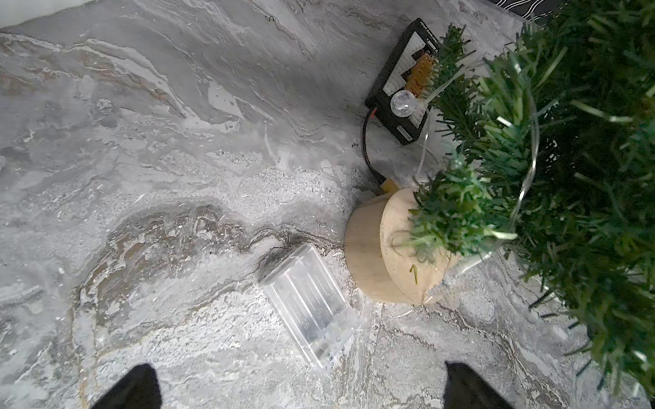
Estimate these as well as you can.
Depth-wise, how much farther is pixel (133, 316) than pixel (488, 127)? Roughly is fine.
Around 52 mm
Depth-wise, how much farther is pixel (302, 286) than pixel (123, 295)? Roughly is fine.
Around 52 mm
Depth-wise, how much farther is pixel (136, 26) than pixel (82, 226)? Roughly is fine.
Around 41 mm
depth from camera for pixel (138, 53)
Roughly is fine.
Around 258 mm
